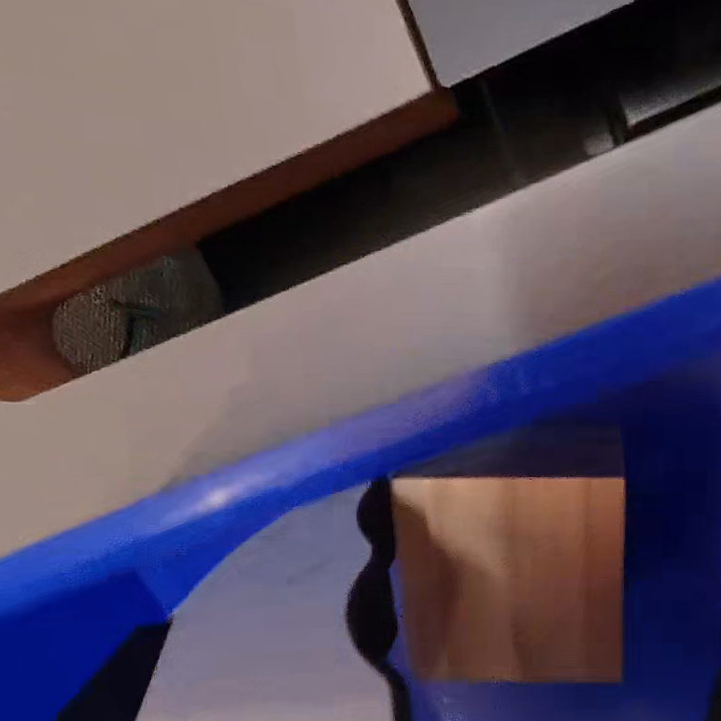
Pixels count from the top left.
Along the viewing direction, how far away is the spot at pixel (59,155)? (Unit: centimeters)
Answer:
Approximately 18.0 centimetres.
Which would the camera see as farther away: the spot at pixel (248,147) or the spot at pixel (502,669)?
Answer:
The spot at pixel (248,147).
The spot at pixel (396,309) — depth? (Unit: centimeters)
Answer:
Approximately 16.4 centimetres.
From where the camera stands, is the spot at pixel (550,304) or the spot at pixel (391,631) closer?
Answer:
The spot at pixel (391,631).
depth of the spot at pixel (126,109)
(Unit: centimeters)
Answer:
Approximately 17.4 centimetres.
